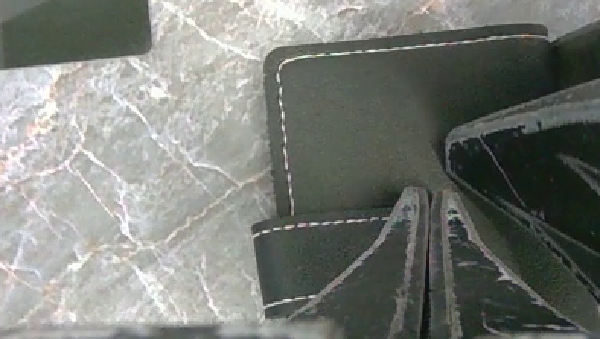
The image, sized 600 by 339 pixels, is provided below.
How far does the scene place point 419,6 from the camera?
0.579 feet

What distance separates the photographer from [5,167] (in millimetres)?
175

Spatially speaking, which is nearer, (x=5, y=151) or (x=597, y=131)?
(x=597, y=131)

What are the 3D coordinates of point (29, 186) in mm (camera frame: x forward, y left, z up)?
(174, 63, -4)

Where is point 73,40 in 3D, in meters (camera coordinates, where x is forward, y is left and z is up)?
(0.177, 0.055, 0.033)

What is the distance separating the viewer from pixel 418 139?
0.514 ft

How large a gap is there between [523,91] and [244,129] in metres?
0.071

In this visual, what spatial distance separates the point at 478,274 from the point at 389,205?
0.063 meters

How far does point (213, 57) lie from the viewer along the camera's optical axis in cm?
17.6

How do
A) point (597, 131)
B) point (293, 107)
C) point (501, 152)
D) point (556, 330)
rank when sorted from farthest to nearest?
1. point (293, 107)
2. point (501, 152)
3. point (597, 131)
4. point (556, 330)

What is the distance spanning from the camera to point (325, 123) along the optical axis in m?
0.158

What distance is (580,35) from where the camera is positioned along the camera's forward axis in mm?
154

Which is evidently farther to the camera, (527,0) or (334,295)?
(527,0)

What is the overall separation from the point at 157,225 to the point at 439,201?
0.239 feet

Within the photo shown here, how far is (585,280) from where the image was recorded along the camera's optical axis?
12.4 centimetres

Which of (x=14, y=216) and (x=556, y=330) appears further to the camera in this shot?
(x=14, y=216)

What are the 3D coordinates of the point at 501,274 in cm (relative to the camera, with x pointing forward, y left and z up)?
(9.4, -2.9, -1.6)

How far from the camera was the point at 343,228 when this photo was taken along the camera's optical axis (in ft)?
0.501

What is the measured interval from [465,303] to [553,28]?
118mm

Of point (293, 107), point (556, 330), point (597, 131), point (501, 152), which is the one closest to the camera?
point (556, 330)

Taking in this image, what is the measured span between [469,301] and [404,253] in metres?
0.021

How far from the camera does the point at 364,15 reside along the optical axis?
17.6cm

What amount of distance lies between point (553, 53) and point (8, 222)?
0.455 feet
